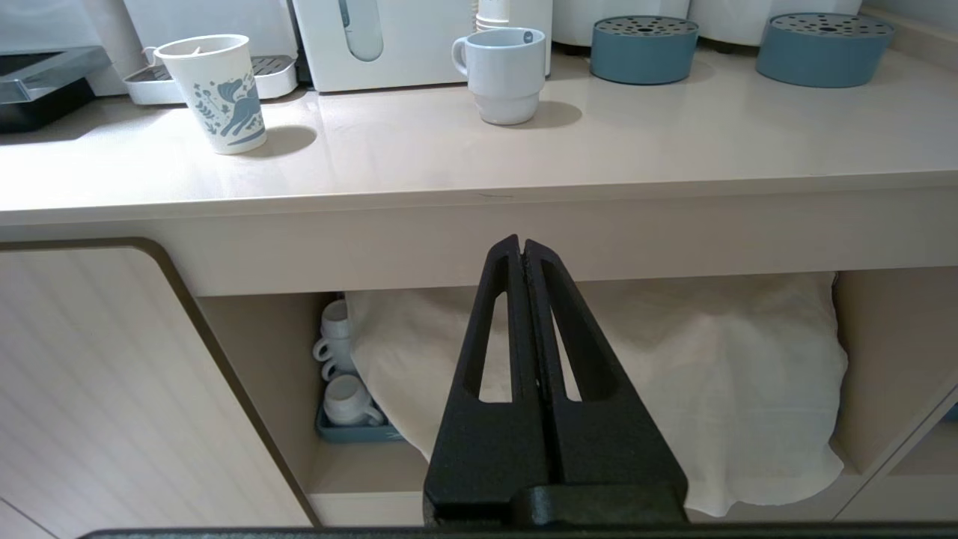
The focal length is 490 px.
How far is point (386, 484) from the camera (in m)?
0.717
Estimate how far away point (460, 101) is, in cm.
53.9
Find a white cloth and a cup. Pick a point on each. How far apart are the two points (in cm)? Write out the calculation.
White cloth: at (723, 341), depth: about 65.2 cm
Cup: at (207, 64), depth: about 39.9 cm
Offset across the image: about 60.9 cm
Depth offset = 65.2 - 39.9 = 25.3 cm
Total distance = sqrt(offset across the image^2 + depth offset^2) = sqrt(60.9^2 + 25.3^2) = 65.9 cm
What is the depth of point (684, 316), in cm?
66.0
